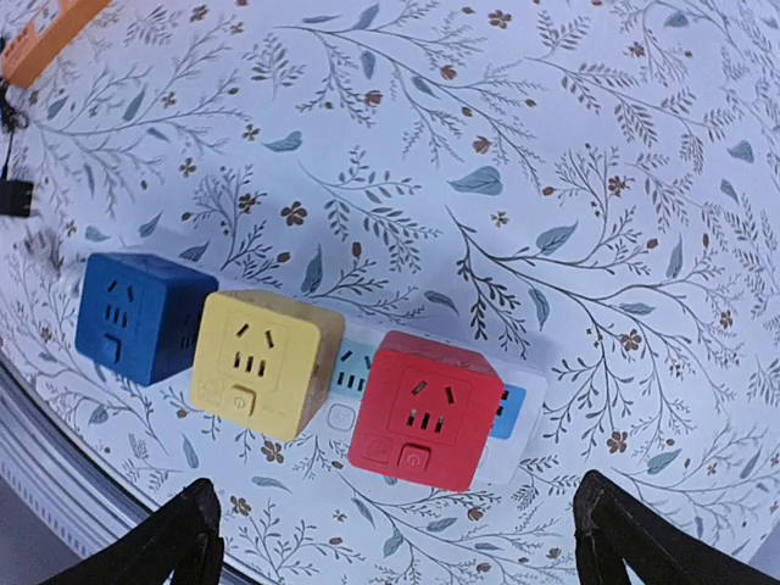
Would moving the gripper leftward in the image take it from the yellow cube at (266, 350) toward the red cube plug?
No
To stack the red cube plug on top of the yellow cube at (266, 350), which way across the picture must the red cube plug be moved, left or right?
Left
